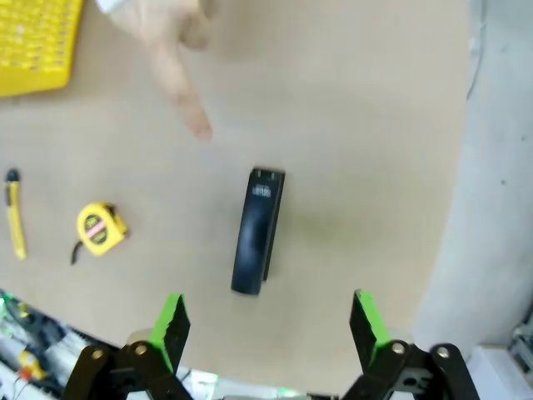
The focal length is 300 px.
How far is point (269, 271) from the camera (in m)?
0.326
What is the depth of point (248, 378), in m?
0.372
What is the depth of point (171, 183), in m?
0.316
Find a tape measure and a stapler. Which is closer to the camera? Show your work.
Tape measure: at (102, 228), depth: about 31.9 cm
Stapler: at (256, 232), depth: about 26.9 cm
Depths: 26.9 < 31.9
Closer: stapler
